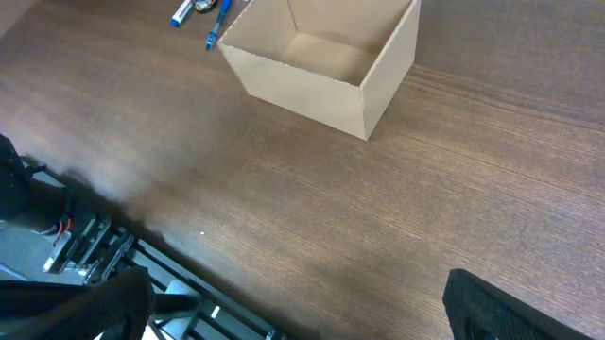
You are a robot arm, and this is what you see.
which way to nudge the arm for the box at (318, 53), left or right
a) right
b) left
a
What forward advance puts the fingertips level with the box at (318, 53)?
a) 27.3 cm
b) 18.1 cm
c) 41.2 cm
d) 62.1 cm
c
